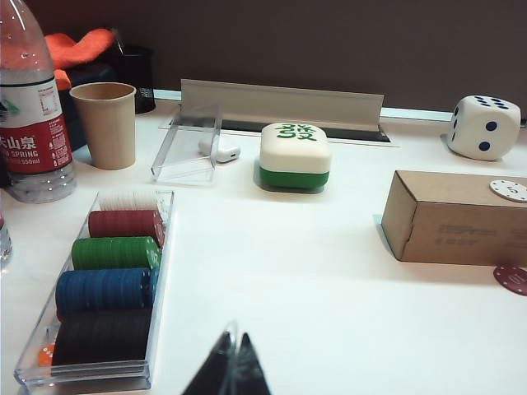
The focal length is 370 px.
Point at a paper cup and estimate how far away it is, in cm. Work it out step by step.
Position in the image: (104, 103)
Edges: (102, 82), (102, 169)
Span in pixels = 169 - 82 = 87 px
Actual span ≈ 10.8 cm
Depth = focal length * actual span / span in pixels = 370 * 10.8 / 87 = 45.9 cm
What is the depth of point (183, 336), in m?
0.271
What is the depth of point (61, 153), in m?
0.396
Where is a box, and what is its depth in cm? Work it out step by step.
Position in the image: (441, 218)
Edges: (453, 262), (457, 174)
Span in pixels = sqrt((457 - 453)^2 + (262 - 174)^2) = 88 px
Actual span ≈ 8.8 cm
Depth = focal length * actual span / span in pixels = 370 * 8.8 / 88 = 37.0 cm
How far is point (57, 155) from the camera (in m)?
0.392
